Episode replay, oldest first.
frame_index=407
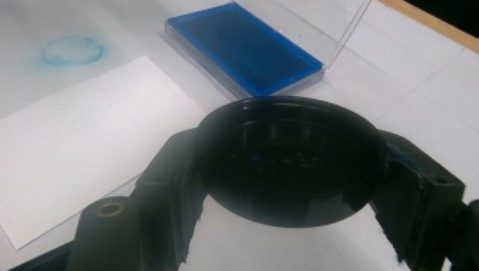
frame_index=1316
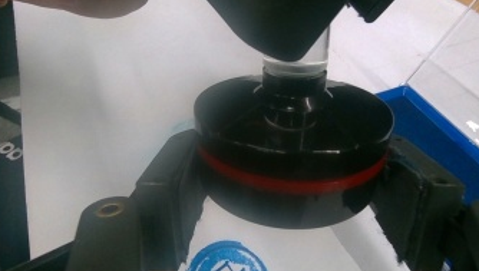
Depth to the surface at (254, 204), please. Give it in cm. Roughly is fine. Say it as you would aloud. Eight centimetres.
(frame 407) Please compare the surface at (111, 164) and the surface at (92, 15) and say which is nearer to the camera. The surface at (111, 164).
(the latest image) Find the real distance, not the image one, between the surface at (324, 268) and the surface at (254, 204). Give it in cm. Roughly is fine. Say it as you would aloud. Eleven centimetres.
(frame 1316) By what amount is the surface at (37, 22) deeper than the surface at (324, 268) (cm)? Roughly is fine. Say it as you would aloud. Fourteen centimetres.
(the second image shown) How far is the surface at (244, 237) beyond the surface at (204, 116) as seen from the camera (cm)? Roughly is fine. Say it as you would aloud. Nine centimetres.
